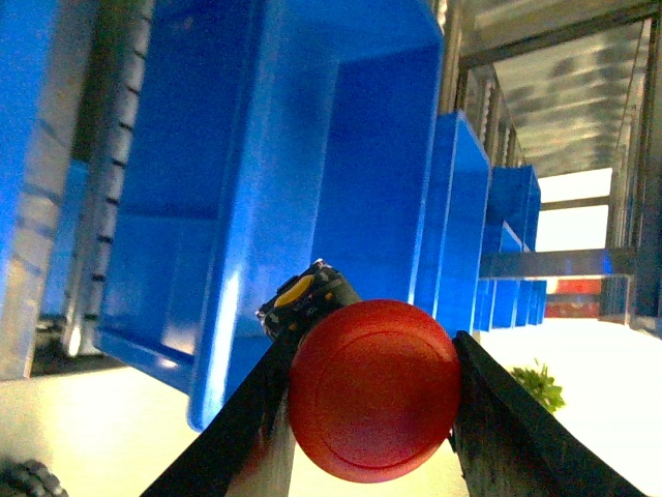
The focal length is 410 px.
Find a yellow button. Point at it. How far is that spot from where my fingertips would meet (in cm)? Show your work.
Where the fingertips would meet: pixel (366, 341), depth ≈ 10.2 cm
Yellow button: pixel (295, 292), depth ≈ 11.2 cm
Ahead = object depth − fingertip depth = 11.2 − 10.2 = 1.0 cm
Right of the fingertips ≈ -1.8 cm
Down from the fingertips ≈ -1.1 cm
Total distance = √(ahead² + right² + down²) = √(1.0² + (-1.8)² + (-1.1)²) = 2.3 cm
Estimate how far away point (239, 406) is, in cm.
7.1
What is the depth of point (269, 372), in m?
0.078
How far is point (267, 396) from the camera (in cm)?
7.4
